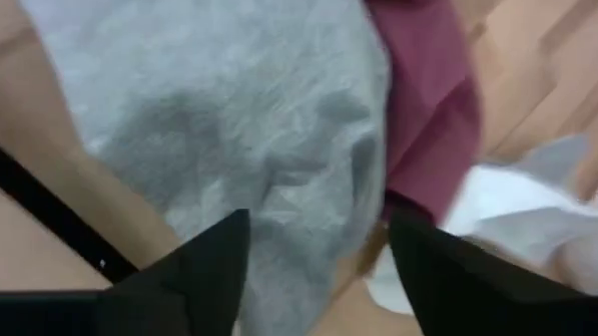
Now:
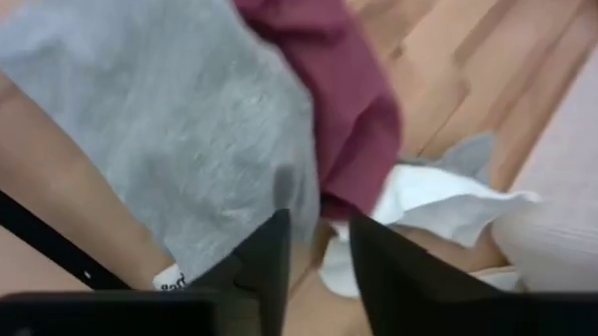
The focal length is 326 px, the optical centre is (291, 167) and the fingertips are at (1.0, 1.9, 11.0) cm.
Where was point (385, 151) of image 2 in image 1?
[463, 148]
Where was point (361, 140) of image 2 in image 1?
[437, 130]
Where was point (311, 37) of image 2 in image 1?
out of view
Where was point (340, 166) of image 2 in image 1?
[408, 159]
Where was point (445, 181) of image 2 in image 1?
[526, 188]
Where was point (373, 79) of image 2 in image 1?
[460, 57]
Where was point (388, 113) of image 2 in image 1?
[467, 100]
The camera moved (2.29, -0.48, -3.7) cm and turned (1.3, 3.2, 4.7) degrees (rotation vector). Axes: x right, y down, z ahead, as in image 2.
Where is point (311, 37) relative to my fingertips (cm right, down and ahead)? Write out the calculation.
In image 1: out of view, so can't triangulate
Depth by eye ~ 19.4 cm
Right of the camera = (x - centre x) * depth / focal length = (311 - 291) * 19.4 / 326 = 1.2 cm
Down from the camera = (y - centre y) * depth / focal length = (37 - 167) * 19.4 / 326 = -7.7 cm
From the fingertips = (right, down, depth) - fingertips = (1.2, -7.7, 19.4) - (1.0, 1.9, 11.0) = (0.2, -9.6, 8.4) cm
Is that point where the fingertips would close? no
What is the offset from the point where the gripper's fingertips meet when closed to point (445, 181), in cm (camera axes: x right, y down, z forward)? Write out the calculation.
In image 1: (526, 188)
Lens distortion: small
With the camera's turn undone = (526, 188) rotated by (-1.3, -3.2, -4.7) degrees = (501, 177)
Shift in x = 501 - 445 = 56 px
Pixels from centre = 501 - 291 = 210 px
Depth = (focal length * move right - pixels from centre * move ahead) / shift = (326 * 2.29 - 210 * (-3.7)) / 56 = (746.54 - (-777)) / 56 = 1523.54 / 56 = 27.2 cm
Right of the camera = (x - centre x) * depth / focal length = (445 - 291) * 27.2 / 326 = 12.8 cm
Down from the camera = (y - centre y) * depth / focal length = (181 - 167) * 27.2 / 326 = 1.2 cm
From the fingertips = (right, down, depth) - fingertips = (12.8, 1.2, 27.2) - (1.0, 1.9, 11.0) = (11.8, -0.7, 16.2) cm
Is that point where the fingertips would close? no
